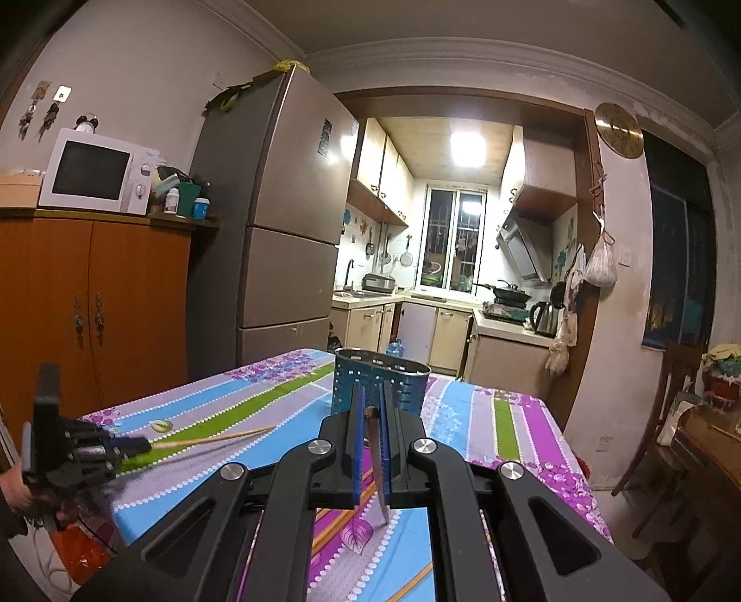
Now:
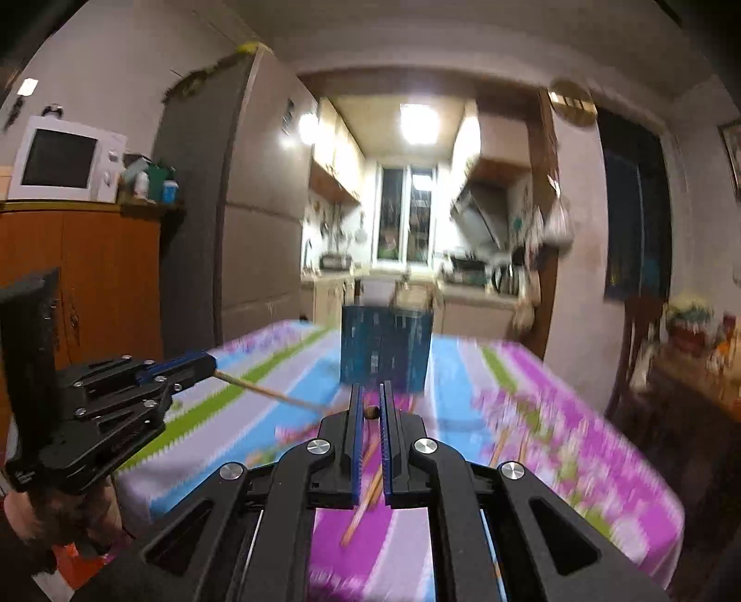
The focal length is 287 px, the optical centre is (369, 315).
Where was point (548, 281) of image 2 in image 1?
[586, 323]
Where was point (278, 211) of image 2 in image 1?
[309, 234]
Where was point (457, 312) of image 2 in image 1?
[491, 348]
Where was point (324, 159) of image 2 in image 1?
[369, 180]
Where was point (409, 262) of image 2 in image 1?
[452, 288]
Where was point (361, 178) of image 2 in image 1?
[409, 199]
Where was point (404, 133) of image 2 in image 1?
[453, 155]
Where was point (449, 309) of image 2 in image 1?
[483, 343]
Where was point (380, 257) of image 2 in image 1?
[424, 282]
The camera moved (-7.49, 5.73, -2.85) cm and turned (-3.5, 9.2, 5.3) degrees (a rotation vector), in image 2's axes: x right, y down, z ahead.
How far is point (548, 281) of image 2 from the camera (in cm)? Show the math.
Match in image 1: (586, 323)
Lens distortion: too large to triangulate
Estimated depth ≈ 129.2 cm
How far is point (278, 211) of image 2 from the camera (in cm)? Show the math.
Match in image 1: (309, 234)
Lens distortion: too large to triangulate
Estimated depth ≈ 108.9 cm
